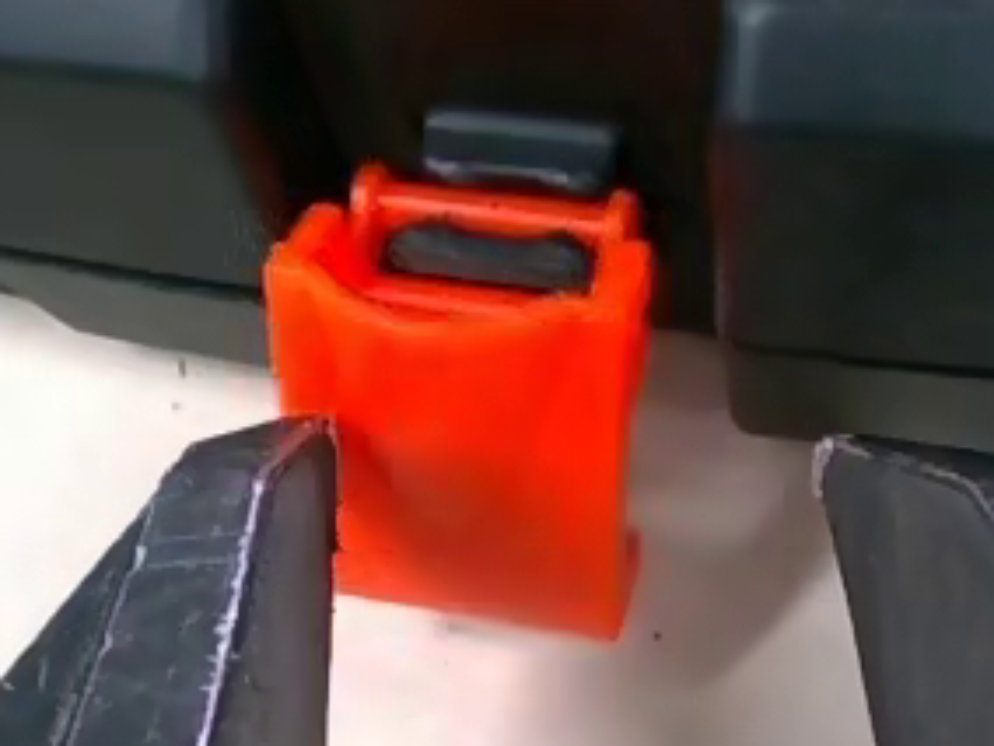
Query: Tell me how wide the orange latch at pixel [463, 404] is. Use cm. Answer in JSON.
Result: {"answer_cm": 2.7}
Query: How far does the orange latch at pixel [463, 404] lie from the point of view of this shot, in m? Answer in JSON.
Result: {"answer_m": 0.102}
